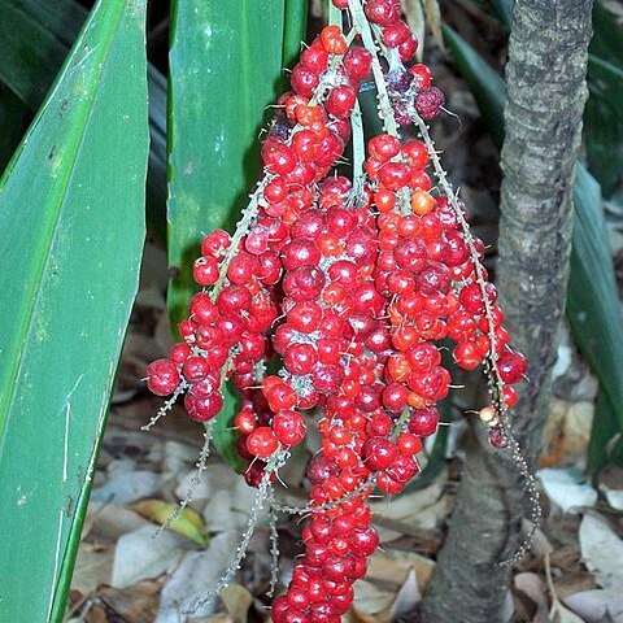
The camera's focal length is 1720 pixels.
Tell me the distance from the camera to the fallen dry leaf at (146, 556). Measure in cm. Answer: 84.5 cm
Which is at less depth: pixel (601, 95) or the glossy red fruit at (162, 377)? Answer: the glossy red fruit at (162, 377)
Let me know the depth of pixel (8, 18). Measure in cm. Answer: 75.3 cm
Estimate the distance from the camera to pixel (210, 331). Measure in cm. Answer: 50.3 cm
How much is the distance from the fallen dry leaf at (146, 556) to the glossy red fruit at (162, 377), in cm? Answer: 35.3 cm
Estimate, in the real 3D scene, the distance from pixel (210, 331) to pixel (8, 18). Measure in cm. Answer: 30.2 cm
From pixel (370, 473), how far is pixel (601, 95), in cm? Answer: 42.6 cm
